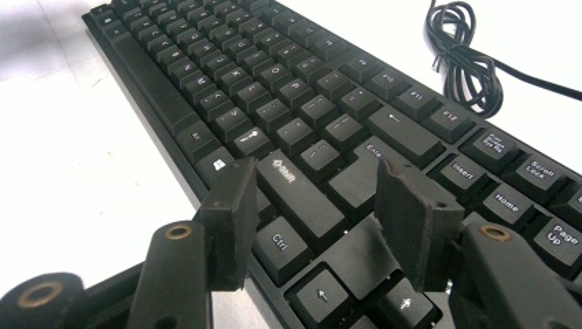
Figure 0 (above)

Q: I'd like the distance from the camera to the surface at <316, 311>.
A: ~9.9 centimeters.
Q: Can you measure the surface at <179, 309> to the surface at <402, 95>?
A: ~13.9 centimeters.
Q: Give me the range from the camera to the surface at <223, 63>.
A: ~18.4 centimeters.
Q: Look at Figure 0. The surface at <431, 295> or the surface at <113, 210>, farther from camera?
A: The surface at <113, 210>.
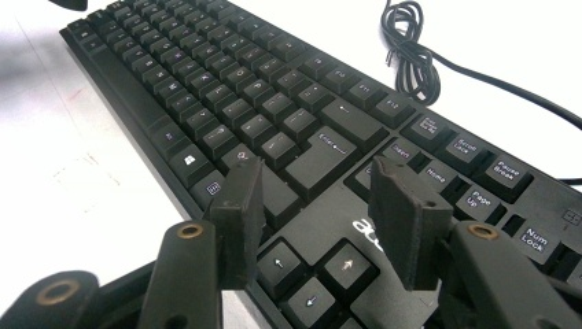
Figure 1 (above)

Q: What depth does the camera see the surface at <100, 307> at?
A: ~5.7 centimeters.
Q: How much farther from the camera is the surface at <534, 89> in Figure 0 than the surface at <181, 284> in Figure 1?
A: 12.4 centimeters.
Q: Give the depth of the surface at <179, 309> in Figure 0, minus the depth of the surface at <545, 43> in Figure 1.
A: -16.5 centimeters.
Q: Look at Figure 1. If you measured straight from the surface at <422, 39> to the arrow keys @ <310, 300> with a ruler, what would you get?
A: ~21.3 centimeters.
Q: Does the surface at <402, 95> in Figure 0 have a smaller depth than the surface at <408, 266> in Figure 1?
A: No.
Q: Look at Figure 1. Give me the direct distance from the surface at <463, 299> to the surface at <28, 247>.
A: ~19.8 centimeters.
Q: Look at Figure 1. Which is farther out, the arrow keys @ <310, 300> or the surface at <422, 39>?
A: The surface at <422, 39>.
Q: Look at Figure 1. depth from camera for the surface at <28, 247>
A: ~15.5 centimeters.
